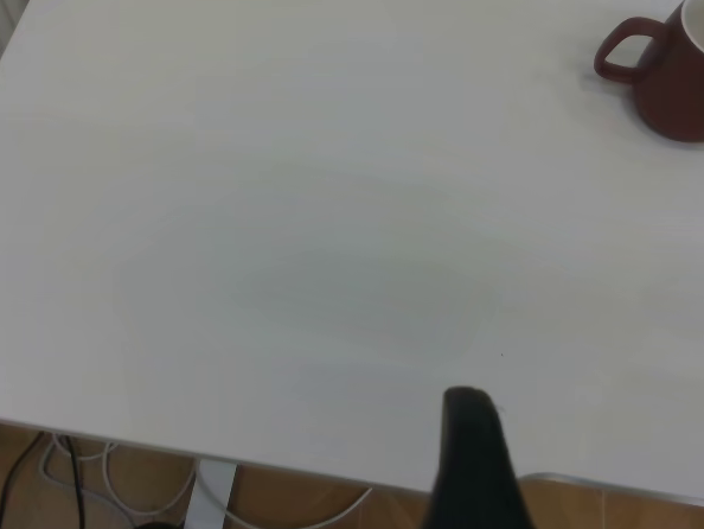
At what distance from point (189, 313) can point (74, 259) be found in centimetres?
9.3

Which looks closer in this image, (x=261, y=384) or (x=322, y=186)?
(x=261, y=384)

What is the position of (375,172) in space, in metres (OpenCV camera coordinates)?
(0.018, -0.070, 0.550)

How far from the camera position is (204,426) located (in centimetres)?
46.7

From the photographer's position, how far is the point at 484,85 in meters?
0.586

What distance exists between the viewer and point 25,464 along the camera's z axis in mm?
1282

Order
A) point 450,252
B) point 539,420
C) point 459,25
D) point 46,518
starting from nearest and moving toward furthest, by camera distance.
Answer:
1. point 539,420
2. point 450,252
3. point 459,25
4. point 46,518

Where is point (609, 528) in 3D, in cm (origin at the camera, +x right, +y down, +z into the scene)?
(47.2, 48.4, 133.6)

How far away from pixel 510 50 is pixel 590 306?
0.752 ft

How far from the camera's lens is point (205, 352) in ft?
1.599

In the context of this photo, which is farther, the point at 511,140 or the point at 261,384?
the point at 511,140

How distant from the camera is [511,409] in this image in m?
0.476

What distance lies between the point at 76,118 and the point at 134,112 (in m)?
0.044

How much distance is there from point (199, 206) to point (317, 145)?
101 mm

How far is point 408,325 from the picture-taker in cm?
49.9

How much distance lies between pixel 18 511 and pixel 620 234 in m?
1.137

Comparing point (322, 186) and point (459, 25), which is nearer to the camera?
point (322, 186)

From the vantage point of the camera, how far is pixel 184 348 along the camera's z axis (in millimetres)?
489

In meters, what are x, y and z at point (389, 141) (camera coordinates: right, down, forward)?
(0.029, -0.095, 0.562)

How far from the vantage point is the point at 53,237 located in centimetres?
52.1

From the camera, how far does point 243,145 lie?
0.558m

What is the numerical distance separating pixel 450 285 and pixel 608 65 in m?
0.222

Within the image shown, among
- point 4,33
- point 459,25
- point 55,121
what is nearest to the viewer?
point 55,121
